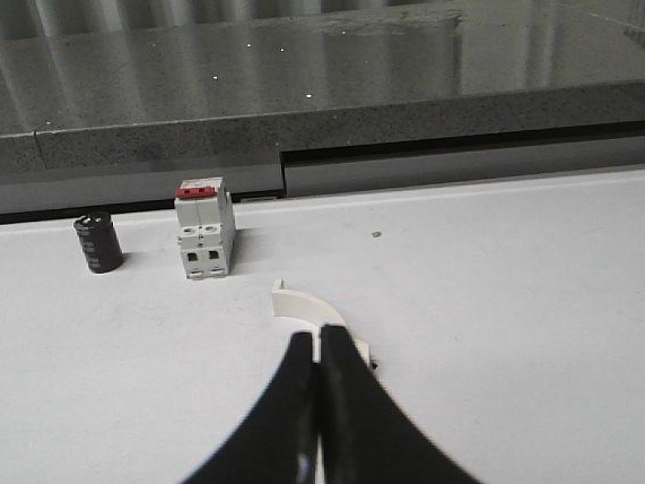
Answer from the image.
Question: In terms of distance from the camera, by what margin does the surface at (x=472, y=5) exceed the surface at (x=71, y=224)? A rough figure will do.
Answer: about 41 cm

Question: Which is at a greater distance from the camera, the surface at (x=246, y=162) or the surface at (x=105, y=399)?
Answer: the surface at (x=246, y=162)

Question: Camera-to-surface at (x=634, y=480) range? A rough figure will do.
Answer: about 28 cm

